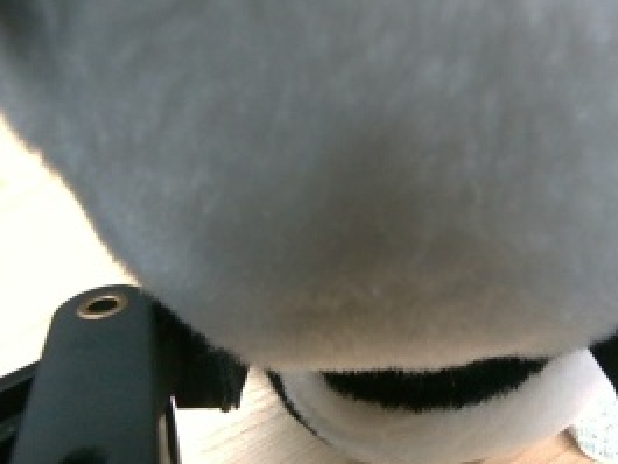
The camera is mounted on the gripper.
- Which is nearer in depth, point column 110, row 271 or point column 579, row 444?
= point column 579, row 444
- Report the depth value at point column 239, row 416. Report lengths in centimeters. Just the number.
= 18.0
- Tell me how far into the scene point column 75, row 332 sits, measured from the camera. Report lengths in centimeters. Just the number.
= 7.5
